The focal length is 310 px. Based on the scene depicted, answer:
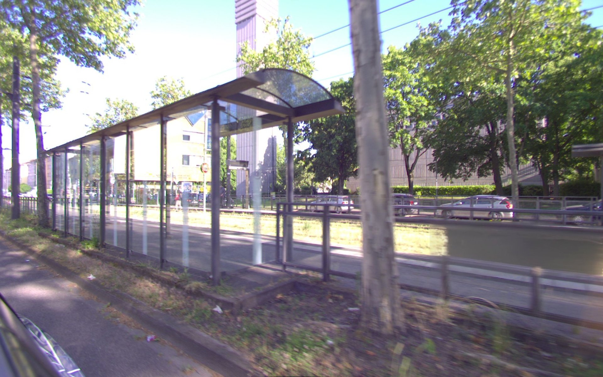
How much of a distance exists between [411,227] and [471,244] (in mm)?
3695

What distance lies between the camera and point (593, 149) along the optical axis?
2609 cm

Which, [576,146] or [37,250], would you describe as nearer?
[37,250]

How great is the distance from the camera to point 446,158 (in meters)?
34.8

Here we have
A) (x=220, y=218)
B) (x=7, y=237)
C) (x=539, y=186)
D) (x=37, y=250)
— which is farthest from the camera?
(x=539, y=186)

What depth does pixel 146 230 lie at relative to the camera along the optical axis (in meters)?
9.21

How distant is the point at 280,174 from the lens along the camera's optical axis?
52.6 m

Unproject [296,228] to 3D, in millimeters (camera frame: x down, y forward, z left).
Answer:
(1463, 11502, 27)

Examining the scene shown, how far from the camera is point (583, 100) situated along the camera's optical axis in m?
19.6

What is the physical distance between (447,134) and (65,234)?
2929cm

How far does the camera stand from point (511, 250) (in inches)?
278

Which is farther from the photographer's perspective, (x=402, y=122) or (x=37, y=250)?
(x=402, y=122)

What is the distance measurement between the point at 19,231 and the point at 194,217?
8.17 meters

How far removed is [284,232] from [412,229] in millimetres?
4559

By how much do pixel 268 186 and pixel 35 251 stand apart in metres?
41.3

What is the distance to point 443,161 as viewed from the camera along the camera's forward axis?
113 feet

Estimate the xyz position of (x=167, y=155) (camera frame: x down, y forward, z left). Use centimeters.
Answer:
(-49, 488, 201)

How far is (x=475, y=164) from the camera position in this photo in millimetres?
37533

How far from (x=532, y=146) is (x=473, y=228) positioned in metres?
23.9

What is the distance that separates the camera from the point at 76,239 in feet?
24.4

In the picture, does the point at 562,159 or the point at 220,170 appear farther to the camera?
the point at 562,159

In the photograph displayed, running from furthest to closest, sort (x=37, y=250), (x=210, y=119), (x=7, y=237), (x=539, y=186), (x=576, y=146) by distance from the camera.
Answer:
(x=539, y=186), (x=576, y=146), (x=7, y=237), (x=37, y=250), (x=210, y=119)

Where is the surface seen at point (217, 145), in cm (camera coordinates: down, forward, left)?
(-50, 388, 98)
